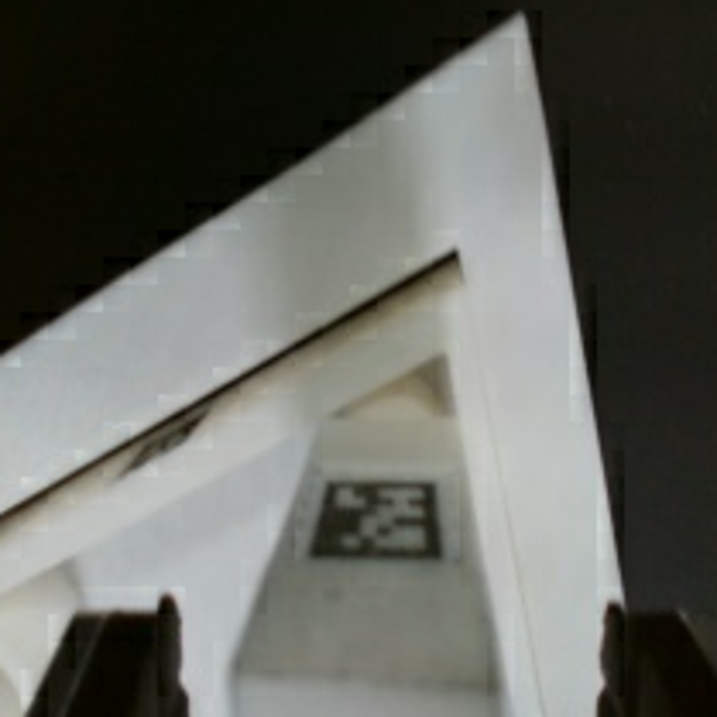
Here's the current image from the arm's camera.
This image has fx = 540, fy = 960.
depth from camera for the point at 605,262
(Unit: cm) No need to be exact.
Its depth is about 13 cm.
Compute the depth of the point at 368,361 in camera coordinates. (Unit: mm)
117 mm or so.
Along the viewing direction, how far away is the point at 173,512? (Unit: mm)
156 mm.
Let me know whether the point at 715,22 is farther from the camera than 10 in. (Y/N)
N.
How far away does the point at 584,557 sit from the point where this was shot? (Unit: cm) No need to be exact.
I'd say 12 cm.
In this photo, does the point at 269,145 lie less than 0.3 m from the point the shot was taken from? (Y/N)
Y.
